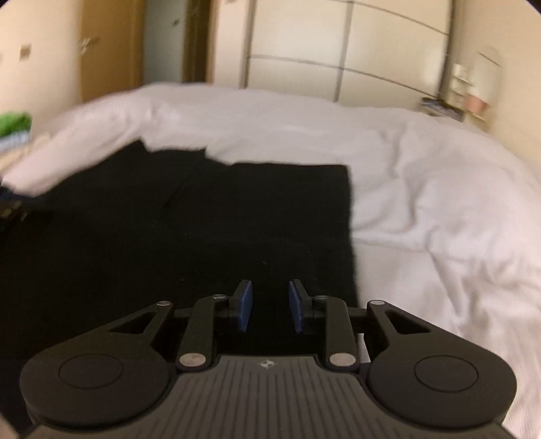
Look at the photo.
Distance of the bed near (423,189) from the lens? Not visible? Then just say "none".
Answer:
0.36 m
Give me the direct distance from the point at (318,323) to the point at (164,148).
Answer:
0.44 m
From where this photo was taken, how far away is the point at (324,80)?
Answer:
1.72 m
